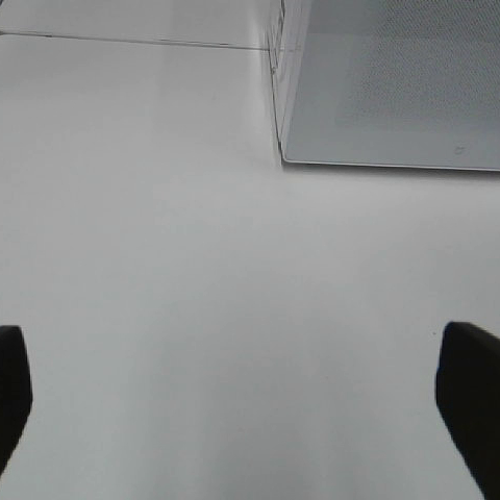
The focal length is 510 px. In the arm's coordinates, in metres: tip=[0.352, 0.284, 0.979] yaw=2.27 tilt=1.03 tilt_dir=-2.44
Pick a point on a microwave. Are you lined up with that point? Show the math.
Microwave: pixel (424, 94)
Spot straight below the gripper: below the picture
Error right in the picture ≈ 0.176 m
Error up in the picture ≈ 0.334 m
Picture right, in the arm's axes = (cos(yaw), sin(yaw)) = (cos(2.27), sin(2.27)) = (-0.644, 0.765)
Picture up, in the arm's axes = (-sin(yaw), cos(yaw)) = (-0.765, -0.644)
Move = error right × picture right + error up × picture up = 0.176 × (-0.644, 0.765) + 0.334 × (-0.765, -0.644) = (-0.369, -0.080) m
New position = tip + move = (0.352, 0.284) + (-0.369, -0.080) = (-0.017, 0.204) m
Length of the move = √((-0.369)² + (-0.080)²) = 0.378 m
Lined up (within 0.02 m)? 0.378 ≥ 0.02, so no
